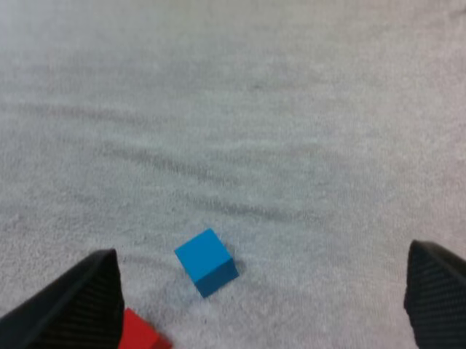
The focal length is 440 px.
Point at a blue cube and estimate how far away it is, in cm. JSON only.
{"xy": [204, 257], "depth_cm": 37.0}
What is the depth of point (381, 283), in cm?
37.2
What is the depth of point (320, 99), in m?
0.497
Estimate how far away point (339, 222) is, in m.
0.408
